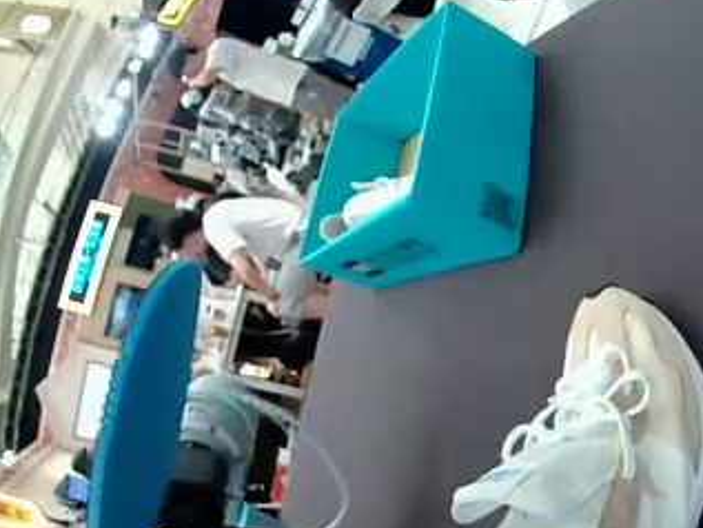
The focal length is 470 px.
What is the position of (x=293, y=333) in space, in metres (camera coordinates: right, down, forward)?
(-0.339, 0.406, 2.712)

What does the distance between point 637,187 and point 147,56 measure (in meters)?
7.031

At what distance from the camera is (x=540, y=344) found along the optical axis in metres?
0.405

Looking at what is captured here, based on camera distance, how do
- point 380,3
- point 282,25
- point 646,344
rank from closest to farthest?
point 646,344
point 380,3
point 282,25

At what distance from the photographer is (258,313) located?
2.679 meters

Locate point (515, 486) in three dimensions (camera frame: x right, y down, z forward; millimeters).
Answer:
(71, 91, 172)

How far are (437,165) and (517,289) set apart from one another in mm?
149

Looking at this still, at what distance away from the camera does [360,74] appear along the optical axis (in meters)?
2.991

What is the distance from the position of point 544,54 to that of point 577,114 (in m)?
0.145

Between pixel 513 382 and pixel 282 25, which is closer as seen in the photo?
pixel 513 382

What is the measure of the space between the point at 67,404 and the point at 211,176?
3914mm

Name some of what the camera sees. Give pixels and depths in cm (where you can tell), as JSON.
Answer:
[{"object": "shoe", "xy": [617, 424], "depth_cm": 20.6}, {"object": "insole", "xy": [140, 407]}]

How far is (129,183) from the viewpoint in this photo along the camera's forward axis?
20.604ft

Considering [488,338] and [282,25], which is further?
[282,25]

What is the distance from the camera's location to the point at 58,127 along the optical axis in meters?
5.667

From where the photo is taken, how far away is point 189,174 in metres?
6.321

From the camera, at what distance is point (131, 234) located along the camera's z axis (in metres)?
6.296

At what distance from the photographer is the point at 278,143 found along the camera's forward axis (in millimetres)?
4523
